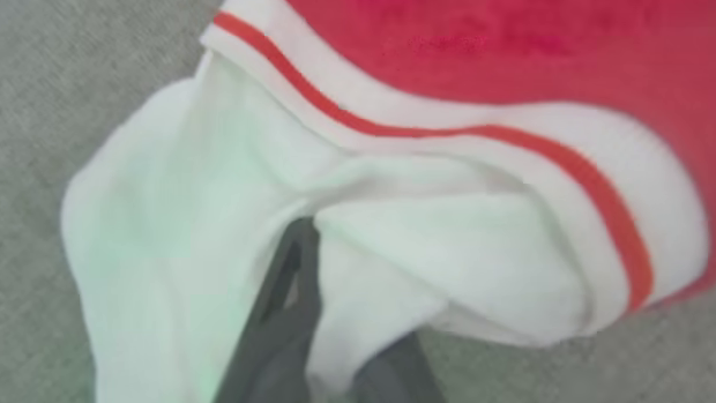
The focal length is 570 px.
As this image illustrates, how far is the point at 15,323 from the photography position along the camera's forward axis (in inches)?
5.41

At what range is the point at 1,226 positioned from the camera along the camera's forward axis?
0.144m

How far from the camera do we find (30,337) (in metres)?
0.136

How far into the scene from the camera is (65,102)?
0.491 feet

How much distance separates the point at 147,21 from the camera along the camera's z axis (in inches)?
5.99

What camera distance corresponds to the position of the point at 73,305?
13.6 centimetres

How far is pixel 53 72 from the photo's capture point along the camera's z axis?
153 millimetres

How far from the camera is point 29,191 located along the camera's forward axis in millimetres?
145

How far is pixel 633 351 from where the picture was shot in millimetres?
125

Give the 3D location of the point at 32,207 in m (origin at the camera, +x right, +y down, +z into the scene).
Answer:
(-0.084, 0.002, 0.143)

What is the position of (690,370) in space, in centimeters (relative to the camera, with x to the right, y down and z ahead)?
(7.0, 3.5, 12.4)
